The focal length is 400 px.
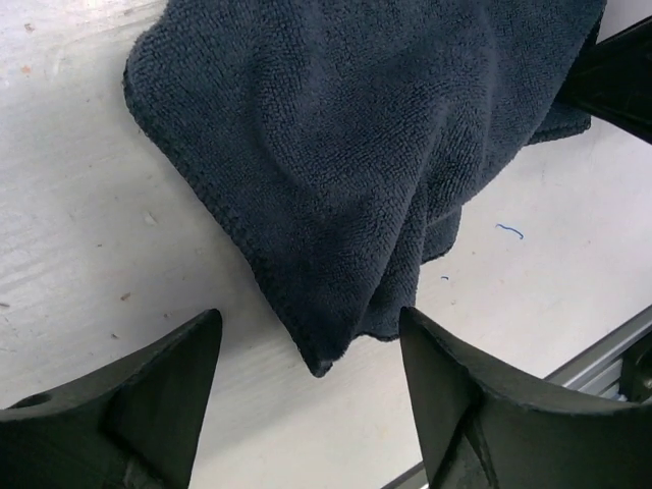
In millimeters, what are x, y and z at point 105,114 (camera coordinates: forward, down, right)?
(112, -38, -65)

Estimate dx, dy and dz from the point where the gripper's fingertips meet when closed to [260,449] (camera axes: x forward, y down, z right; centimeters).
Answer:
(3.7, 7.1, -2.6)

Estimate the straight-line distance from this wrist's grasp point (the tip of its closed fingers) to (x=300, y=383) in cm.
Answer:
5.0

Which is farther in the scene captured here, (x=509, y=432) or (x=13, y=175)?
(x=13, y=175)

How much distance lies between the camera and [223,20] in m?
0.109

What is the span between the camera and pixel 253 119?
4.70 inches

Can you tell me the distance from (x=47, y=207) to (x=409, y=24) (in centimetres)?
12.6

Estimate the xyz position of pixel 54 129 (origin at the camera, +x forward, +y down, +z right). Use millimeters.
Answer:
(108, -32, -77)

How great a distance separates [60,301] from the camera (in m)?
0.125

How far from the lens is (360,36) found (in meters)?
0.125

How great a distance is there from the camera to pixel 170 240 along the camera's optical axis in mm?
133

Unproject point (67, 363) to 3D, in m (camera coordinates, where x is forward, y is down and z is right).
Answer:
(0.133, 0.039, -0.089)

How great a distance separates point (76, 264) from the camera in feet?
0.403

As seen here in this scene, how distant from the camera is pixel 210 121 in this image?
117 millimetres

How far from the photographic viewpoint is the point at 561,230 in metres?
0.223

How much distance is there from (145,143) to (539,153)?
0.571 feet

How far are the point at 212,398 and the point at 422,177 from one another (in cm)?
12.1

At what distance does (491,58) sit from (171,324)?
0.150 metres

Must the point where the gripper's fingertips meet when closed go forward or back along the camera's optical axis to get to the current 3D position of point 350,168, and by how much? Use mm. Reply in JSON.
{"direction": "back", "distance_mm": 22}

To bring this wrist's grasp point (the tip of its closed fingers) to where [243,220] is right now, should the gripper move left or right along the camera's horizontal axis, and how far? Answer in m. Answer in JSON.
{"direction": "left", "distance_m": 0.021}

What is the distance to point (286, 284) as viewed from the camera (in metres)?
0.139

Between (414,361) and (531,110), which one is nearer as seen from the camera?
(414,361)

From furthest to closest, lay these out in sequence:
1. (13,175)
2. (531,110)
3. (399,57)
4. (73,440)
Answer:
(531,110) > (399,57) > (13,175) > (73,440)

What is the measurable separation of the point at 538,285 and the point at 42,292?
0.783ft

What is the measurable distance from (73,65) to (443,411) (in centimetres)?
13.1

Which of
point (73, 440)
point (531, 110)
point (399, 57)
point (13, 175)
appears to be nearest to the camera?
point (73, 440)
